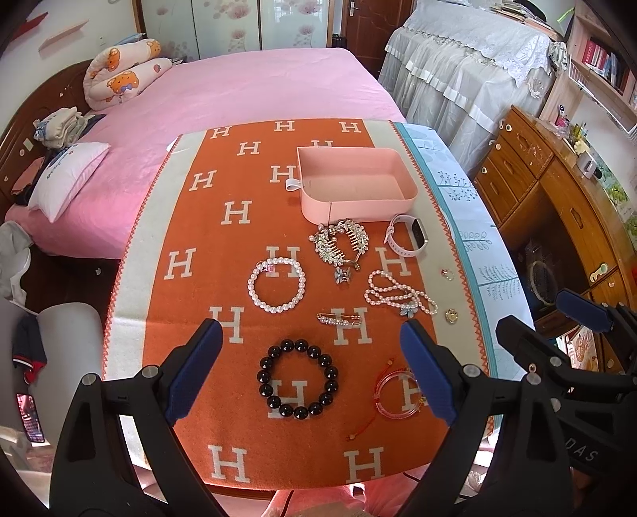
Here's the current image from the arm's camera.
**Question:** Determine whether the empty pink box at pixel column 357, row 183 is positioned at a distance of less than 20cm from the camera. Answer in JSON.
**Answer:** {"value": false}

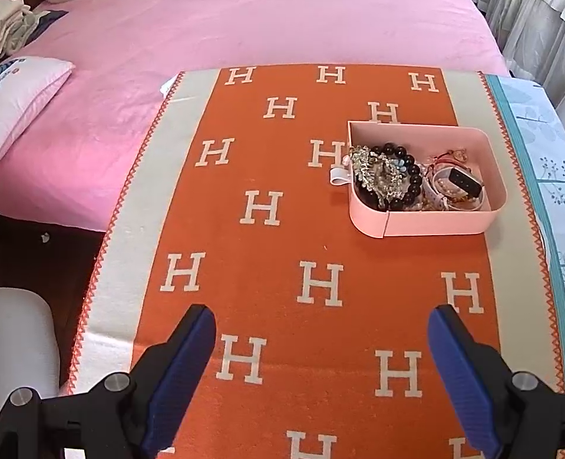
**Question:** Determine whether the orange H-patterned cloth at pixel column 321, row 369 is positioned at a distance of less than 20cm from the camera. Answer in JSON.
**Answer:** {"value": false}

